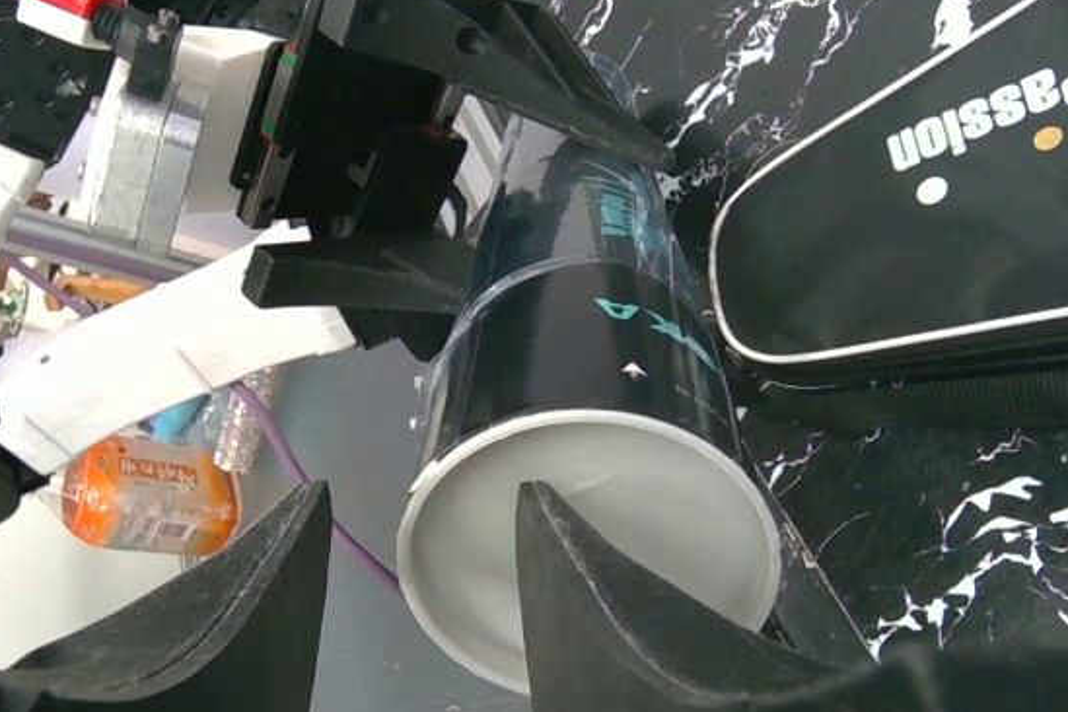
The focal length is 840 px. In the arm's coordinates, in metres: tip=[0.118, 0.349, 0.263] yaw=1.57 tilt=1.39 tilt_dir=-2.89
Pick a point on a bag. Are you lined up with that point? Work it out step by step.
Bag: pixel (983, 255)
Where the gripper would land, going straight down: (463, 510)
Error right in the picture ≈ 0.028 m
Error up in the picture ≈ 0.121 m
Picture right, in the arm's axes = (cos(yaw), sin(yaw)) = (cos(1.57), sin(1.57)) = (0.001, 1.000)
Picture up, in the arm's axes = (-sin(yaw), cos(yaw)) = (-1.000, 0.001)
Move = error right × picture right + error up × picture up = 0.028 × (0.001, 1.000) + 0.121 × (-1.000, 0.001) = (-0.121, 0.028) m
Goal = tip + move = (0.118, 0.349) + (-0.121, 0.028) = (-0.003, 0.377) m
Distance to move = √((-0.121)² + 0.028²) = 0.124 m
Lined up (within 0.02 m)? 0.124 ≥ 0.02, so no
